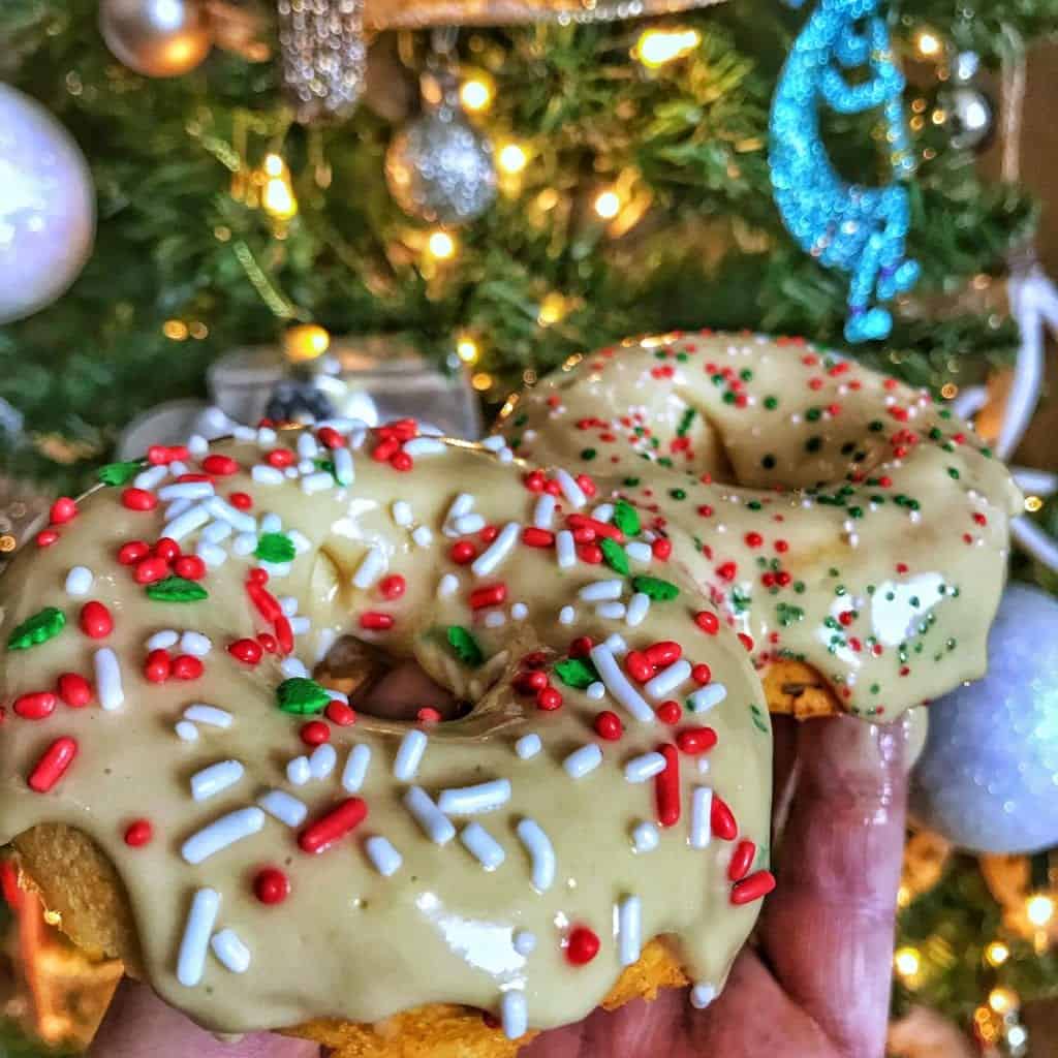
Let me check the distance from the red sprinkle near 667,787 to the white sprinkle near 196,936. In centimeters, please.
Answer:
5.1 cm.
In this image, which is closer: the glazed donut near 796,504 or the point at 421,803?
Answer:
The point at 421,803.
From the viewpoint of this shot, is the red sprinkle near 667,787 under 8 cm away? Write 1 for yes and 0 for no.
Answer:
0
